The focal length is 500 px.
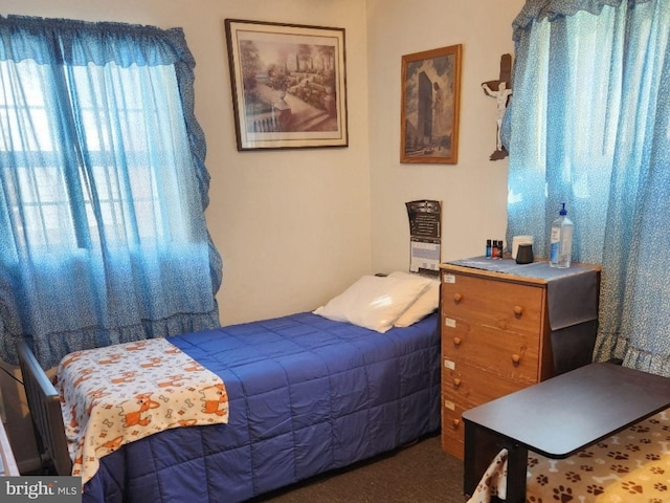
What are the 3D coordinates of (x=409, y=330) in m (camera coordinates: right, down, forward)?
(0.39, 0.41, 2.63)

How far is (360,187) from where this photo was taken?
3.38 metres

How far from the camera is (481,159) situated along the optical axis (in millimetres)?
2621

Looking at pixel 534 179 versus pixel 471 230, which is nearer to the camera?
pixel 534 179

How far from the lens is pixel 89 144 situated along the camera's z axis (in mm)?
2400

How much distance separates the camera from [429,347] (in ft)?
8.60

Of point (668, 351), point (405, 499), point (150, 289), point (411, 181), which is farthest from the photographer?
point (411, 181)

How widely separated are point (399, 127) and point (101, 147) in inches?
66.3

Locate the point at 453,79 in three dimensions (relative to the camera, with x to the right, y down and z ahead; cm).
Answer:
(63, -92, 269)

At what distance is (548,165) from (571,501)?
1.38m

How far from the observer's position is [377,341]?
2.51m

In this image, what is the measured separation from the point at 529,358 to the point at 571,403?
500mm

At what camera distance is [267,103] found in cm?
292

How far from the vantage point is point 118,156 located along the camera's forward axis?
2.46m

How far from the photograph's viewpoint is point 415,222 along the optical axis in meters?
3.08

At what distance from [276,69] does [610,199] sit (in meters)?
1.90

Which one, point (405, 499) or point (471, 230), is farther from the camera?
point (471, 230)

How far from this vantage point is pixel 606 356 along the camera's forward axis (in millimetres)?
2096

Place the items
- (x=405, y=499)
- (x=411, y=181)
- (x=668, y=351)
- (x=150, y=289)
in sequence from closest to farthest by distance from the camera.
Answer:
(x=668, y=351), (x=405, y=499), (x=150, y=289), (x=411, y=181)

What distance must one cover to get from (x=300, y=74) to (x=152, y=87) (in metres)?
0.90

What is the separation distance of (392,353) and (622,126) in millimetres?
1401

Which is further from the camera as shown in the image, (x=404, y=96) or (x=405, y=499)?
(x=404, y=96)

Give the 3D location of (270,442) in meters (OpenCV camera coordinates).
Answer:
(-0.28, 0.83, 2.18)
